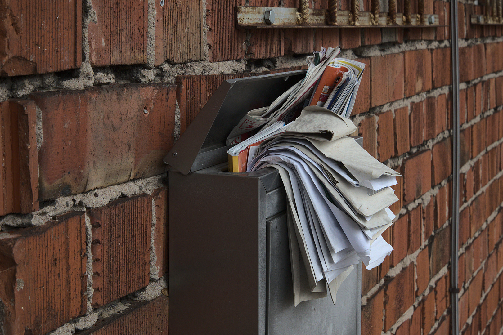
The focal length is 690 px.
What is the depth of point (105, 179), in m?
1.005
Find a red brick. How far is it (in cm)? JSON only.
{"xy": [103, 136], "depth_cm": 98.6}
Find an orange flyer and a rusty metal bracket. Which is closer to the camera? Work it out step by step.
Orange flyer: at (327, 83), depth ~ 115.0 cm
Rusty metal bracket: at (325, 18), depth ~ 139.9 cm
Compare the depths: 115.0 < 139.9
Answer: orange flyer
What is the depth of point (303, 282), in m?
1.064
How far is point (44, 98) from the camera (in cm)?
90.9
